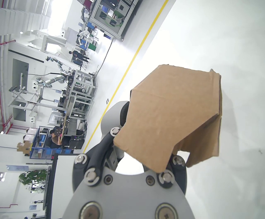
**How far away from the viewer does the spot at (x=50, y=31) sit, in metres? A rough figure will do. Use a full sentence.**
Looking through the camera, the spot at (x=50, y=31) is about 5.66 m away.

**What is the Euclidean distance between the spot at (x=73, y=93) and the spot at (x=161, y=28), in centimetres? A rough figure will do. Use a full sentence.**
A straight line from the spot at (x=73, y=93) to the spot at (x=161, y=28) would be 423 cm long.

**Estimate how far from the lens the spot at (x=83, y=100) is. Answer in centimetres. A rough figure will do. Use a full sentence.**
The distance between the lens and the spot at (x=83, y=100) is 413 cm.

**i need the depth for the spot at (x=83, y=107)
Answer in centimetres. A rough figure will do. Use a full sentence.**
Seen from the camera, the spot at (x=83, y=107) lies at a depth of 451 cm.

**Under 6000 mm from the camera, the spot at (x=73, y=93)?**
Yes

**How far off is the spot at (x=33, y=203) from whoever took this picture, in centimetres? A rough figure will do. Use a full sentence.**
The distance between the lens and the spot at (x=33, y=203) is 409 cm.

